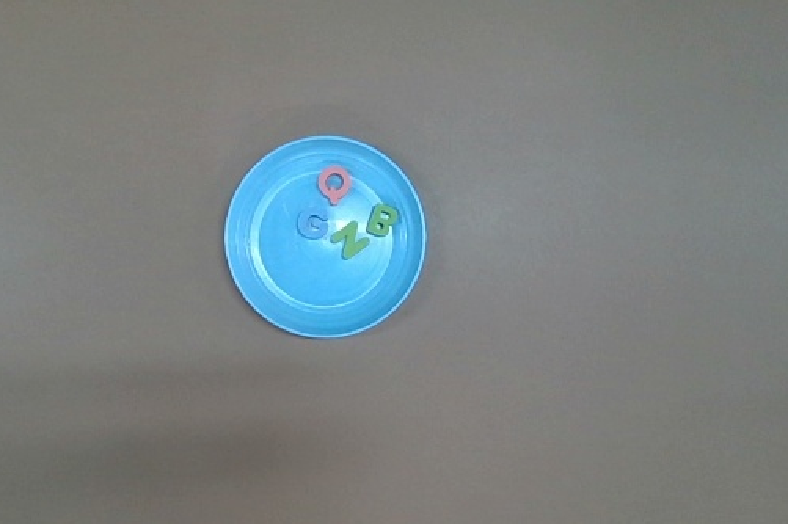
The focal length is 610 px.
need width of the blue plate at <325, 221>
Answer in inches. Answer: Somewhere near 7.8 in.
